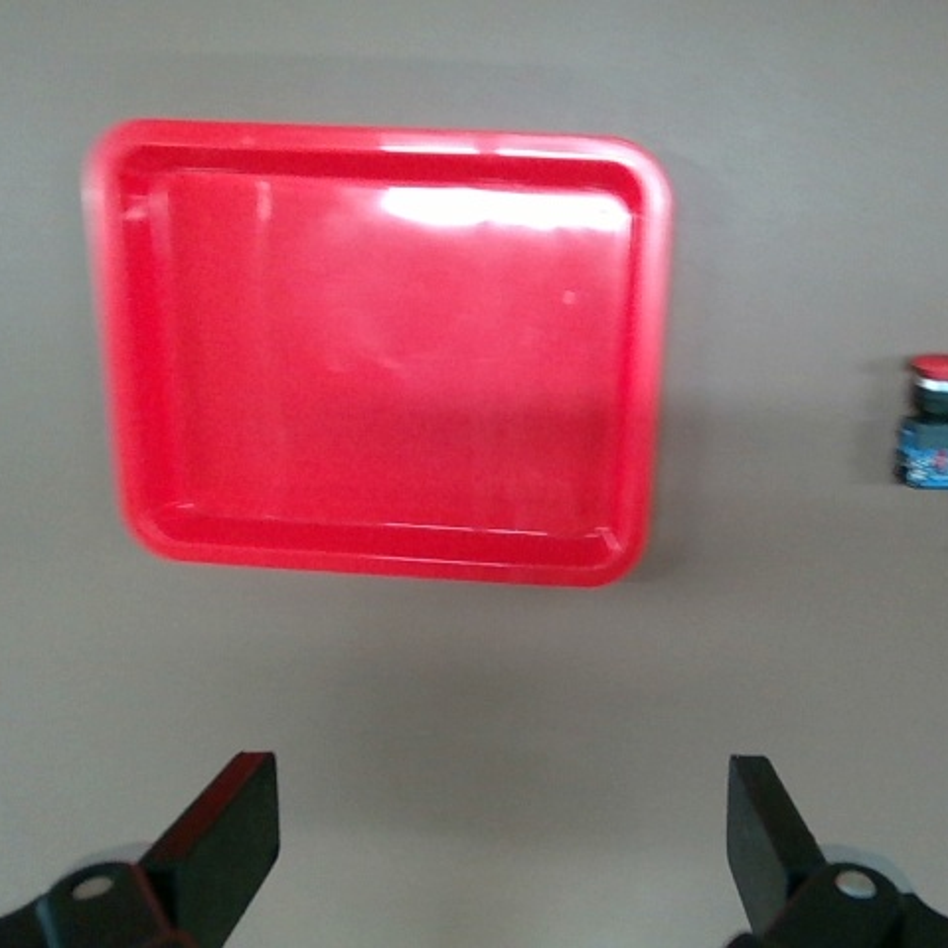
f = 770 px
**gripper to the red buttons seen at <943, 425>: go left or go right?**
right

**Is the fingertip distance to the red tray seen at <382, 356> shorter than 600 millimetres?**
yes

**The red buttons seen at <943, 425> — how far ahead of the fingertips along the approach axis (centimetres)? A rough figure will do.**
roughly 29 centimetres

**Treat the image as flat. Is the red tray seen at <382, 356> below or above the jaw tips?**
above

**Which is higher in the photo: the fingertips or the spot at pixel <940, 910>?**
the fingertips

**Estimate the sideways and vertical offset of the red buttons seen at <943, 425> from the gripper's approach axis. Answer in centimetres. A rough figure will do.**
right by 24 centimetres; up by 7 centimetres

